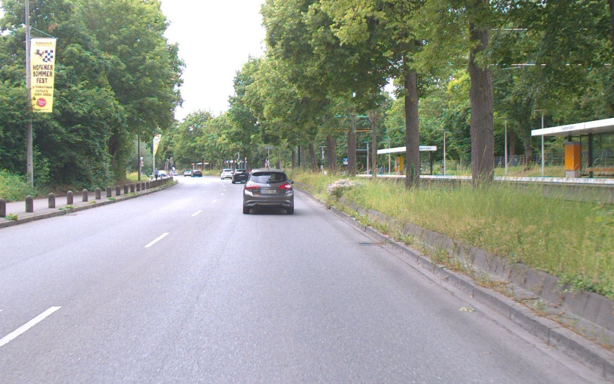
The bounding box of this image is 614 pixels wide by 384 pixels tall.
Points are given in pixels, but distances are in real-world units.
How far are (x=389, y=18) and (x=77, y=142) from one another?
21987 mm

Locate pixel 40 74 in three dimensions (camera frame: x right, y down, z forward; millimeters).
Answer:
(-13356, -5575, 33389)

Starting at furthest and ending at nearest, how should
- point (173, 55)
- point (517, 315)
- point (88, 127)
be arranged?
point (173, 55)
point (88, 127)
point (517, 315)

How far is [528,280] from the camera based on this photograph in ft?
26.7

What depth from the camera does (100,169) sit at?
46016 mm

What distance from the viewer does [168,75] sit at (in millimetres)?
52932

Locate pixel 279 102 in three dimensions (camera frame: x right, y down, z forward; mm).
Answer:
(-1610, -5059, 40315)

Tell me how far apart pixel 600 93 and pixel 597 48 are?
1.39 m

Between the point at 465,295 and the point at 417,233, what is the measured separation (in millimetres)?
4813

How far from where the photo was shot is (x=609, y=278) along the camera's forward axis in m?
6.75

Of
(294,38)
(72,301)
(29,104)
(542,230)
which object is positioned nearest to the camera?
(72,301)

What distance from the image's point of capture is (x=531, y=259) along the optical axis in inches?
330

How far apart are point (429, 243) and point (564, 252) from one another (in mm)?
4138

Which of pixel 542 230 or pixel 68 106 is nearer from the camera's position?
pixel 542 230

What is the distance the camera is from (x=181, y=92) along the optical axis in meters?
59.0

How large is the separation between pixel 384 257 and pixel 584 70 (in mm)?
4578

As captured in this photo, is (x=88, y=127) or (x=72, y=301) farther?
(x=88, y=127)

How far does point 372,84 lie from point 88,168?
2567 centimetres

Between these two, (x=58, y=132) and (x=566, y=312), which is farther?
(x=58, y=132)

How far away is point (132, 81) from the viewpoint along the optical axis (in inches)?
2029

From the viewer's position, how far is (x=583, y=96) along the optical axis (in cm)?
1187

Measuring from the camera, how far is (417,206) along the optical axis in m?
14.4

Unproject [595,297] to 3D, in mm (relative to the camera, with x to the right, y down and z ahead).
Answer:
(2721, 947, 6626)
